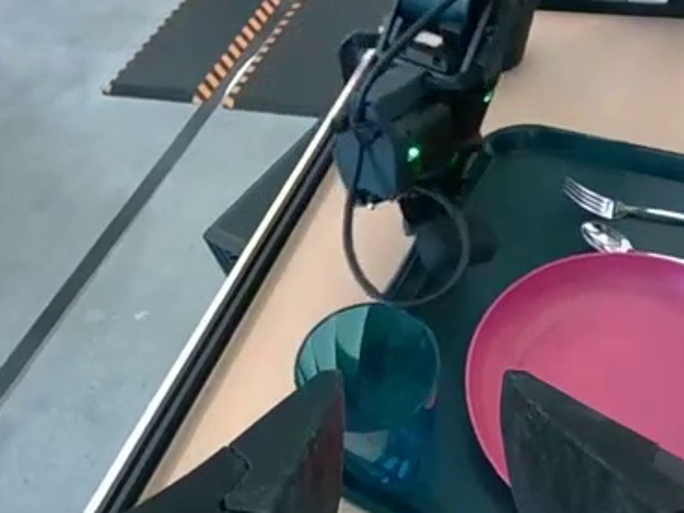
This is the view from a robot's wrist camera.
need distance point x=599, y=443 to point x=592, y=36
Options: 22 in | 14 in | 35 in | 8 in

35 in

need distance point x=490, y=32 to point x=354, y=78
Options: 7 in | 19 in | 11 in

19 in

need distance point x=531, y=195 to point x=4, y=352
Options: 115 in | 74 in

74 in

What's the z-distance of point x=531, y=195 from the camera?
Options: 13 in | 26 in

26 in

Work out how far point x=354, y=78 is from the camera's viewpoint.
Options: 48 in | 34 in | 67 in

34 in

Which is at less depth: point x=4, y=352 or point x=599, y=443?
Options: point x=599, y=443 | point x=4, y=352

point x=599, y=443

Ranking point x=451, y=512 and point x=592, y=36 by distance from the camera, which comes out farther?
Options: point x=451, y=512 | point x=592, y=36

point x=592, y=36

camera to point x=490, y=32 distance pls
Options: 10 in | 6 in | 16 in

16 in

